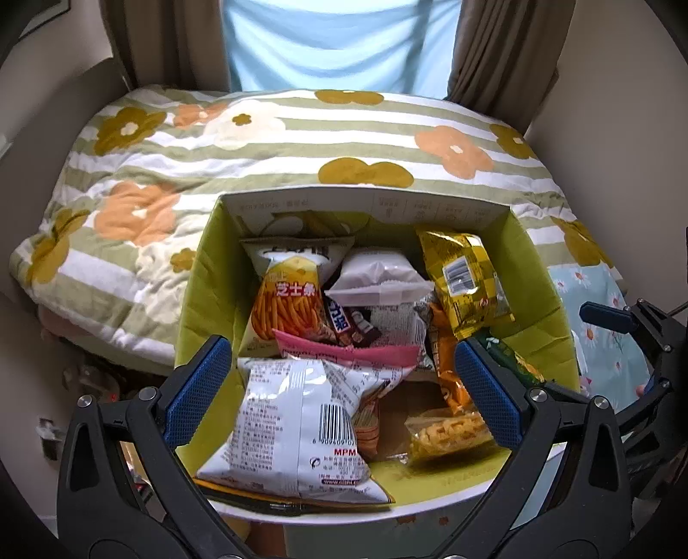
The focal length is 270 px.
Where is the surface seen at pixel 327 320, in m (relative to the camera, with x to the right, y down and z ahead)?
(-0.016, 0.049, 0.236)

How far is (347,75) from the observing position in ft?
3.449

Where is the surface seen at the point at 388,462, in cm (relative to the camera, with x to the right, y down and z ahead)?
(4.4, 19.5, 20.5)

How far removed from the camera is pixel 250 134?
748 mm

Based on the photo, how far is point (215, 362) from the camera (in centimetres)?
8.9

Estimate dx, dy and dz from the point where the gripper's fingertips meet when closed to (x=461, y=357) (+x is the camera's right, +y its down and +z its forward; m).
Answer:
(0.048, 0.003, -0.034)

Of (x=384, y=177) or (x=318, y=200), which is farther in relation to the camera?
(x=384, y=177)

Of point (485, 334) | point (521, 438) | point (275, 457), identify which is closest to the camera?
point (521, 438)

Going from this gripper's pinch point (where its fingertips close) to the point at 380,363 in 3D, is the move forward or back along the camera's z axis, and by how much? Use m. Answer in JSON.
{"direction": "forward", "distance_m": 0.073}

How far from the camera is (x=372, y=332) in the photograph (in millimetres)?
225

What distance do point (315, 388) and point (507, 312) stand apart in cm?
20.5

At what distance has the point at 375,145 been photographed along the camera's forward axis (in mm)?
779

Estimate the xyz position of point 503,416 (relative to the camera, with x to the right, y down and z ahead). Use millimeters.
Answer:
(50, 47, 62)

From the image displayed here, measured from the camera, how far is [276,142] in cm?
74.3

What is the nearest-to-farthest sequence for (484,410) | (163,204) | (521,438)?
(521,438), (484,410), (163,204)

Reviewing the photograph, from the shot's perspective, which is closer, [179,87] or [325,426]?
[325,426]

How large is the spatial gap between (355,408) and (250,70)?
1.472 m

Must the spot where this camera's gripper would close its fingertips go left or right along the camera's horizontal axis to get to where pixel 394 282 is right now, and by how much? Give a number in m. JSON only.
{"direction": "right", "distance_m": 0.041}

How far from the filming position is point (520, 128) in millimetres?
1057

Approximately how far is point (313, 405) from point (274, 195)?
18.3 centimetres

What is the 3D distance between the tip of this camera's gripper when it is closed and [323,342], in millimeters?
102

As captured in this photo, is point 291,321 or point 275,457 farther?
point 291,321

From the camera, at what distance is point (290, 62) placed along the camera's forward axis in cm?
99.1

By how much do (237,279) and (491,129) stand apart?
3.939ft

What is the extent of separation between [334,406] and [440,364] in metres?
0.135

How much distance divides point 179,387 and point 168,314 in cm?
48.8

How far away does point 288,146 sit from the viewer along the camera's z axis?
741 millimetres
